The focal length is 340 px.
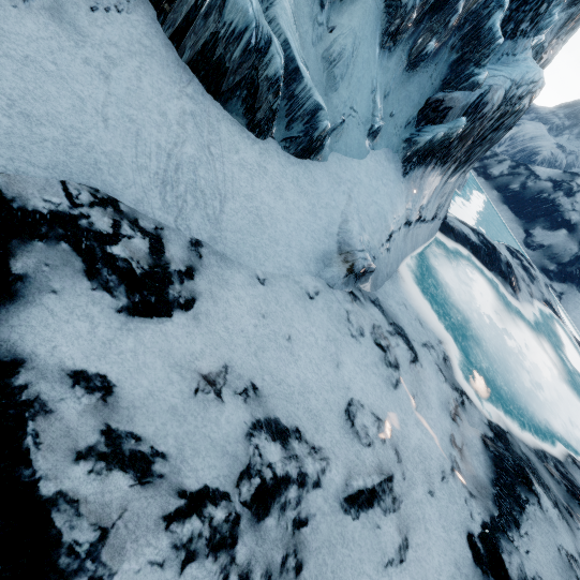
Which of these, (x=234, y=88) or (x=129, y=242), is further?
(x=234, y=88)

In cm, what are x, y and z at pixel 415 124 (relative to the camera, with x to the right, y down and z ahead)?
(388, -507, 1104)

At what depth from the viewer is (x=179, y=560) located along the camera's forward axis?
3.10 m

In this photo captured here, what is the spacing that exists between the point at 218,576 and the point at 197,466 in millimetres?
1052

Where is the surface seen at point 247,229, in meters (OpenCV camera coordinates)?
(-0.80, -1.09, 6.45)

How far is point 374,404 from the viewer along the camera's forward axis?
658cm

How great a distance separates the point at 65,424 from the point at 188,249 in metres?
3.01

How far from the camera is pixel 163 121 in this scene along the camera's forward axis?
5.66 meters

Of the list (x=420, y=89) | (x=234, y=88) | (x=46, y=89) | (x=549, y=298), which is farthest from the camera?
(x=549, y=298)

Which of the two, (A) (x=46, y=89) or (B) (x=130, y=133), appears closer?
(A) (x=46, y=89)

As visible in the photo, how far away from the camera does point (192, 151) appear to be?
5922 millimetres

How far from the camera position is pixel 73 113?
4708 mm

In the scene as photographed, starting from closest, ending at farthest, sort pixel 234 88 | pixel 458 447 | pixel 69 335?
pixel 69 335, pixel 234 88, pixel 458 447

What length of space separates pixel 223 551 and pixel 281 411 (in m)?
1.96

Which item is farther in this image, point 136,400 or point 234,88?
point 234,88

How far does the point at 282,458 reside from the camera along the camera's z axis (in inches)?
179

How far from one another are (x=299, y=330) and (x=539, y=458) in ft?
33.2

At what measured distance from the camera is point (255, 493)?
3993 mm

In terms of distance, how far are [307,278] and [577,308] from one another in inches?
1304

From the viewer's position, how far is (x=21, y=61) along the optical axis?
4.36 meters

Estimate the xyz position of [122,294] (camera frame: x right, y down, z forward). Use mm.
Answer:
(-2108, 68, 4296)

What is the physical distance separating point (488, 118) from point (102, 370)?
45.9 ft

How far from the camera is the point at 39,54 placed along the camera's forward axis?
455cm
